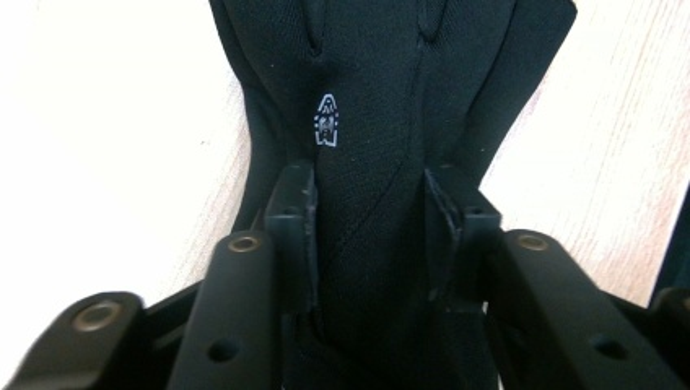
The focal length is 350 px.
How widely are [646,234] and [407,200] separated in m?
0.095

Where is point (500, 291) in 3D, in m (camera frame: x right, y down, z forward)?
(0.031, 0.019, 0.071)

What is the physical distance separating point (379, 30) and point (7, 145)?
0.119 m

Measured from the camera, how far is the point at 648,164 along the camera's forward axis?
123 millimetres

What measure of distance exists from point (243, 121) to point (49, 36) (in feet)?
0.221

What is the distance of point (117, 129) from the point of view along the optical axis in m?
0.112

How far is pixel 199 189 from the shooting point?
4.44 inches

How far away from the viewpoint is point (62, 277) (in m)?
0.109

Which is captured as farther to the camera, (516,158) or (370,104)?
(516,158)

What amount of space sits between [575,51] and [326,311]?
122 millimetres

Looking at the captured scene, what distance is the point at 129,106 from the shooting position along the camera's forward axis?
112mm

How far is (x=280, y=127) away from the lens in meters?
0.101

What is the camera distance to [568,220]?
0.395 ft

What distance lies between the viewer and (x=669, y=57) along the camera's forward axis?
0.125m

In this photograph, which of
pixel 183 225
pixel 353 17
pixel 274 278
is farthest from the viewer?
pixel 183 225

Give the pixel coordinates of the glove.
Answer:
[383,90]

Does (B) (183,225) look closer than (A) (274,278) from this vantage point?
No

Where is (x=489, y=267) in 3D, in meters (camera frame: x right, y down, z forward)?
(0.031, 0.016, 0.076)
